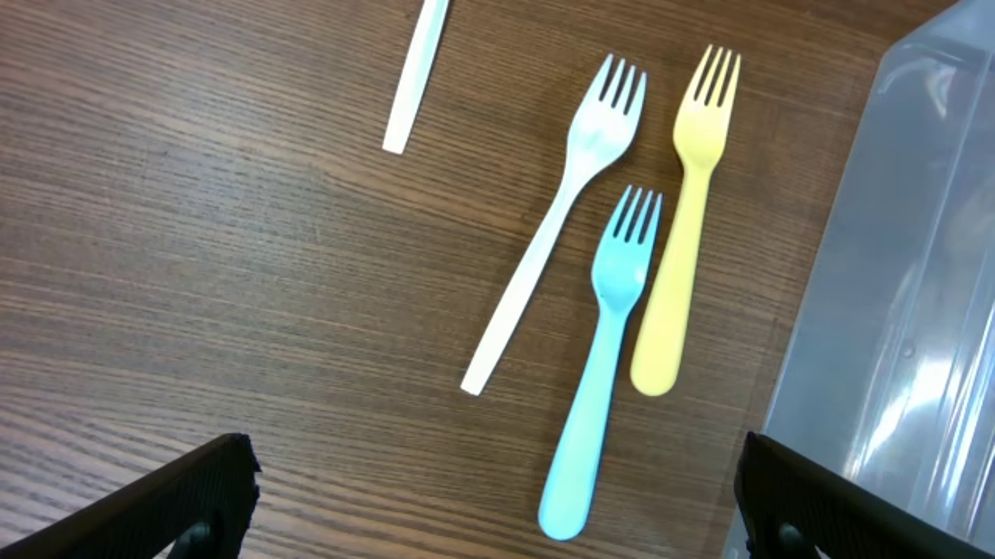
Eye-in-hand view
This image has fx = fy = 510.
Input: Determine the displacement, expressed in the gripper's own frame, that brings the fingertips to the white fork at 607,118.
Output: Shift 48 millimeters to the right, 39 millimeters up and 158 millimeters forward.
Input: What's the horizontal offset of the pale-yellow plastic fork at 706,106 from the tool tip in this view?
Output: Looks like 97 millimeters to the right.
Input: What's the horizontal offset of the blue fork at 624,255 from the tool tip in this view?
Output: Looks like 58 millimeters to the right.
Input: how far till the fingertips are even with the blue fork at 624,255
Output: That'd be 140 millimeters.
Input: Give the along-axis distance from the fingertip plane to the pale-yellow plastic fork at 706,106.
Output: Around 175 millimeters forward.
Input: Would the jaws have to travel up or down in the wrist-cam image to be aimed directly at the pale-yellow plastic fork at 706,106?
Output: I'd say up.
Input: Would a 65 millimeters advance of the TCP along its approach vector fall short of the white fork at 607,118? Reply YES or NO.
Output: YES
